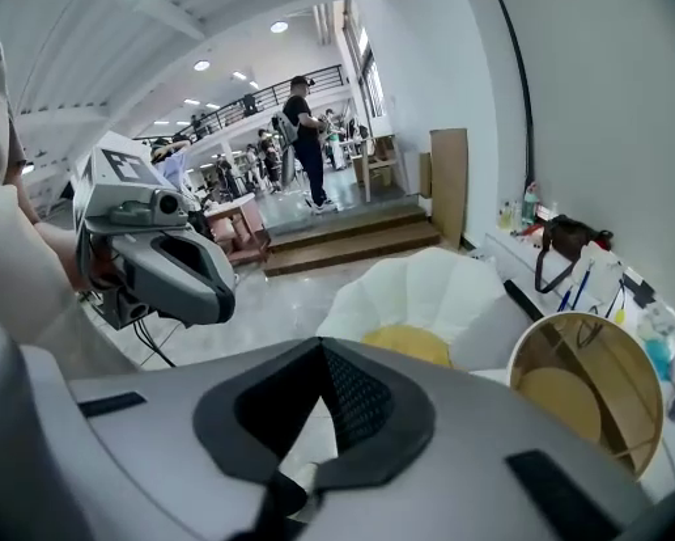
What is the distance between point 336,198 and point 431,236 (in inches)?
63.20

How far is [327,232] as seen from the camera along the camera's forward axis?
218.0cm

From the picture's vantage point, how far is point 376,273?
1.073 meters

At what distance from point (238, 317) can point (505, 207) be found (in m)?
2.221

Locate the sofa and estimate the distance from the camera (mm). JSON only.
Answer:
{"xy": [433, 287], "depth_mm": 912}

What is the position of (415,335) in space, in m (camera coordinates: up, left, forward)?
(-0.315, -0.369, 0.908)

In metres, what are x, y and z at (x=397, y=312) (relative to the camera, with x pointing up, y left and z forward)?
(-0.219, -0.307, 1.009)

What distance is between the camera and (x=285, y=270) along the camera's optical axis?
2.024 metres

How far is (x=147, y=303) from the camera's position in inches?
4.13

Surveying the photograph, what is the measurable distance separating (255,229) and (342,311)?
180.5 cm

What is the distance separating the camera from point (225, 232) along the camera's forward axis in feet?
7.743

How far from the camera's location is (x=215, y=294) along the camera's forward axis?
4.49 inches

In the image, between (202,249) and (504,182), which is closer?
(202,249)

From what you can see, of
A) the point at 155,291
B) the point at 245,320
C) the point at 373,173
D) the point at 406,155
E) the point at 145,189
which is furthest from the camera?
the point at 373,173

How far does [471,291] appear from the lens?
2.525 ft

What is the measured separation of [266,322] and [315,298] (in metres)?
0.457

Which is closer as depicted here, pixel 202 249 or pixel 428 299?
pixel 202 249

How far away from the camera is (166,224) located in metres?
0.152
